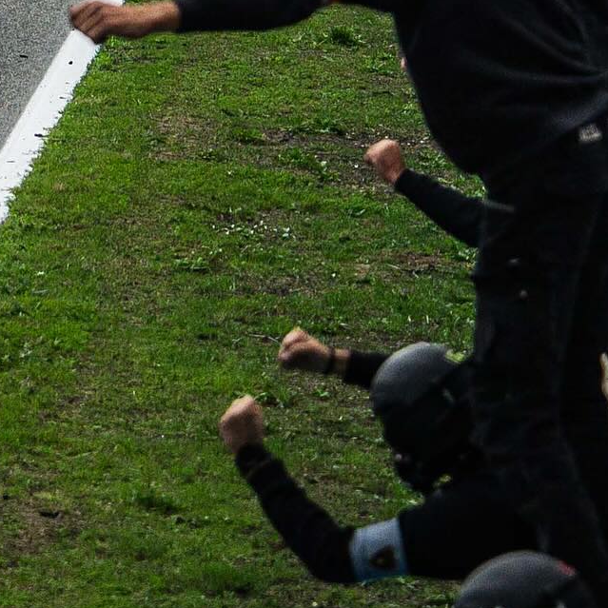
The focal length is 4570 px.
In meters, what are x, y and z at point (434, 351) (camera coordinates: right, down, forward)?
(0.33, 0.12, 11.56)

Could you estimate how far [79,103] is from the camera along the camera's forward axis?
82.3ft

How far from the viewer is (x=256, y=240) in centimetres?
2098

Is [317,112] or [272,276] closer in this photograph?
[272,276]

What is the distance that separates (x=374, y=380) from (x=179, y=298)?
24.5 feet

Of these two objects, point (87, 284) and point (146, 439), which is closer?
point (146, 439)

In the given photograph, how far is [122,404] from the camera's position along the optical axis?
1704cm

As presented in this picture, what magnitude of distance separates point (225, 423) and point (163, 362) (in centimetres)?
652

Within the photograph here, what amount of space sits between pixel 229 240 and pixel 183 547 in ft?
21.0

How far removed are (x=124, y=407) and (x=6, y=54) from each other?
992 cm

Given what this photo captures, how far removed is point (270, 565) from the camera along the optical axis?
1448cm

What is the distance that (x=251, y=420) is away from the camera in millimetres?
11387

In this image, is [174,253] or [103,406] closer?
[103,406]

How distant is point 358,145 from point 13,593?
1031 cm

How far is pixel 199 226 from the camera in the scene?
21242 millimetres

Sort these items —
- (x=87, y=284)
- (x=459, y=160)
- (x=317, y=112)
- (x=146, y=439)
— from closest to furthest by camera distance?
(x=459, y=160), (x=146, y=439), (x=87, y=284), (x=317, y=112)

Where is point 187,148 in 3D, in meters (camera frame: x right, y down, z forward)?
(-0.60, -0.81, 23.78)

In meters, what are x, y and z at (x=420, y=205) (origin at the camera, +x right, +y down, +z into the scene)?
(0.36, -0.30, 14.09)

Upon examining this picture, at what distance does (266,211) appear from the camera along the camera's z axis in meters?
21.8

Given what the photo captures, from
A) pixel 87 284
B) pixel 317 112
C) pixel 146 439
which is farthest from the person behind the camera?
pixel 317 112

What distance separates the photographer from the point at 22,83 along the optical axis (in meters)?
25.7

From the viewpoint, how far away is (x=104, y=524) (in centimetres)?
1497

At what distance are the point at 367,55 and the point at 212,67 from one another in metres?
1.12
